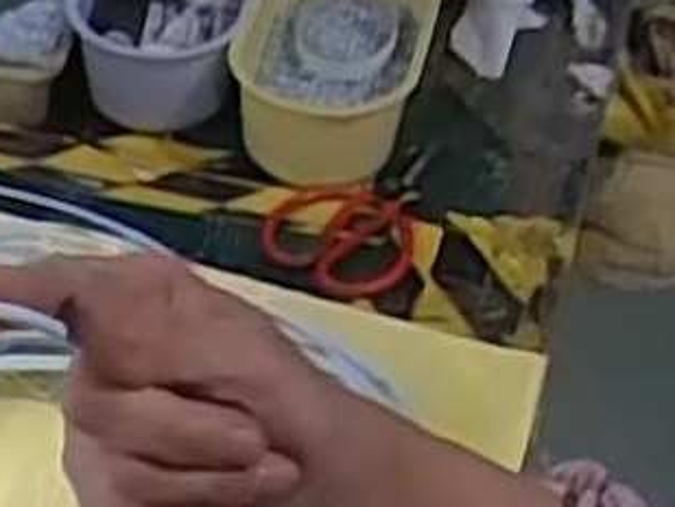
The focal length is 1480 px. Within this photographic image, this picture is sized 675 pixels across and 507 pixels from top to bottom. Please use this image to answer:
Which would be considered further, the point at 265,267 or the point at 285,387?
the point at 265,267

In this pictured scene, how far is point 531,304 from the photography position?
3.384 ft

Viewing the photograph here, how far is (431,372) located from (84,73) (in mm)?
380

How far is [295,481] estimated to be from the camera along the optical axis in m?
0.415

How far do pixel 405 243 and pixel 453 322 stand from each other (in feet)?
0.252

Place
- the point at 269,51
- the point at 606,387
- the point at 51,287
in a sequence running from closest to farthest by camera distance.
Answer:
the point at 51,287
the point at 269,51
the point at 606,387

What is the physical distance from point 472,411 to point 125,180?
12.62 inches

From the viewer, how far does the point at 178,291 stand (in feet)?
1.310

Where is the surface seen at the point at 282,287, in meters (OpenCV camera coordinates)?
(-0.037, 0.023, 1.007)

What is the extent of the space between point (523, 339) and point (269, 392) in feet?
2.033

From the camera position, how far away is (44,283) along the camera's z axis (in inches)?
14.66

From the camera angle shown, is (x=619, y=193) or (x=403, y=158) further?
(x=619, y=193)

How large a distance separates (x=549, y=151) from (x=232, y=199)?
9.85 inches

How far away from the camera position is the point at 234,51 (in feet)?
3.576

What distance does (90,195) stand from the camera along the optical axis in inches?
42.60

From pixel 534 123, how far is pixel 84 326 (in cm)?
84.2

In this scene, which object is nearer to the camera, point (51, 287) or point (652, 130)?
point (51, 287)

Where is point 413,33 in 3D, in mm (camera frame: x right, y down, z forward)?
(59, -170, 1153)

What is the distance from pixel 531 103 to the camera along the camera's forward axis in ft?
3.921

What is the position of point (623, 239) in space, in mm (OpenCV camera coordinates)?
(371, -19, 1960)

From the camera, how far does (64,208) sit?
1.071 metres

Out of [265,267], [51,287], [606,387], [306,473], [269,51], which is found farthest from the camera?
[606,387]

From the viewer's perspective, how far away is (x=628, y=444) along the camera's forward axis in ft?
6.252
